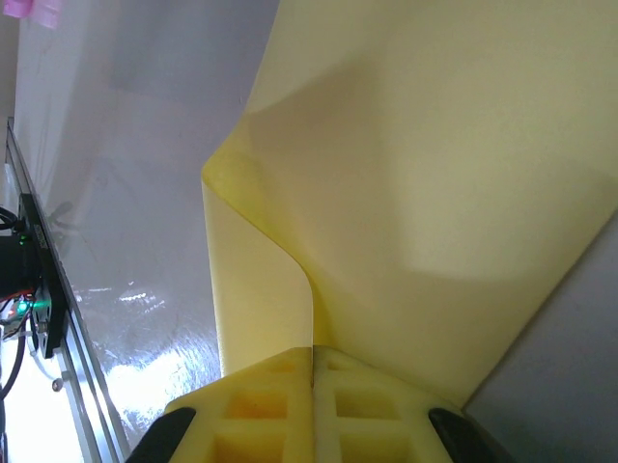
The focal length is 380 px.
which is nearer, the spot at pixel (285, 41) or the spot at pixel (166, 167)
The closer one is the spot at pixel (285, 41).

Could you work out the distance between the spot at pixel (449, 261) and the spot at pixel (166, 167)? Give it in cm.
Looks like 13.3 cm.

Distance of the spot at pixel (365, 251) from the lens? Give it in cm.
The depth is 8.8 cm.

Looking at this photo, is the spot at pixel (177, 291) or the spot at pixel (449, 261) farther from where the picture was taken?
It's the spot at pixel (177, 291).

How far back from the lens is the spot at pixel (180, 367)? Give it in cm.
The depth is 15.9 cm.

